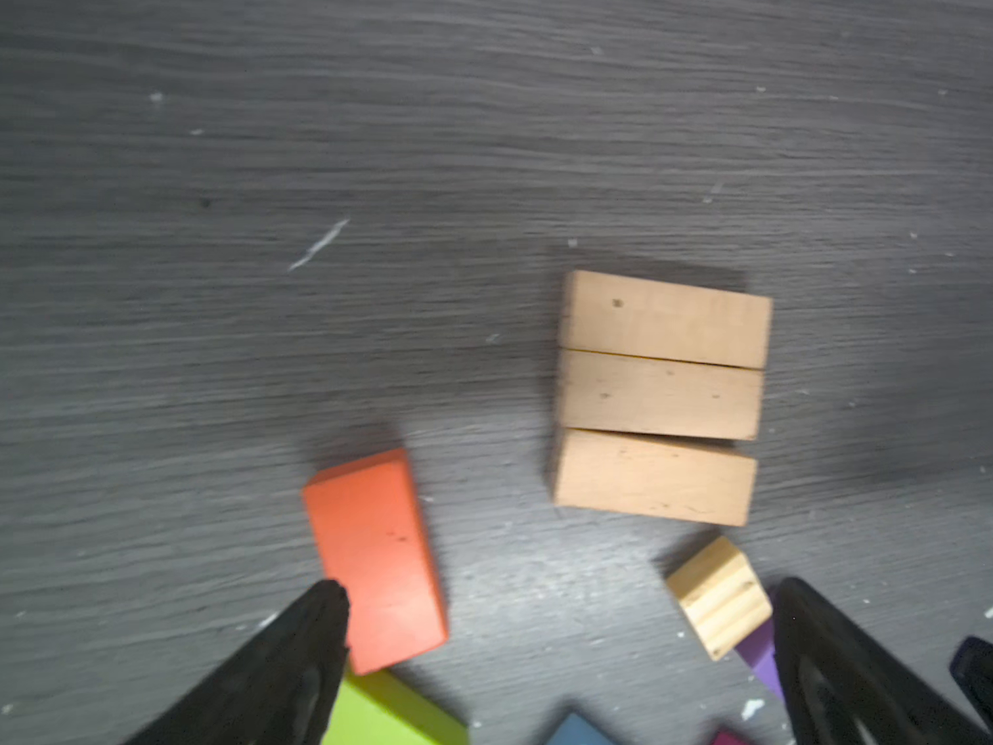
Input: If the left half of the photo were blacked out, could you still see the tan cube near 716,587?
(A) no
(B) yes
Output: B
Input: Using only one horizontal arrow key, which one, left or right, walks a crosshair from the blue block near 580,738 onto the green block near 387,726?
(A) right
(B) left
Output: B
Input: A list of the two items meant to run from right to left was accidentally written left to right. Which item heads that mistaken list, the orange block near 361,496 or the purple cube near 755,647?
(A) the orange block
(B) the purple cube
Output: A
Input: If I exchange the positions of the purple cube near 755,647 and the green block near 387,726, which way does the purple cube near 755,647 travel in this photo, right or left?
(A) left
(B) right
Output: A
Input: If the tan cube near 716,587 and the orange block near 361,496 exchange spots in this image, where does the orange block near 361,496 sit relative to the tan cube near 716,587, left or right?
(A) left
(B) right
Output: B
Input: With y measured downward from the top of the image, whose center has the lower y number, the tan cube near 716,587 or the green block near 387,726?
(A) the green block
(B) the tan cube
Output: B
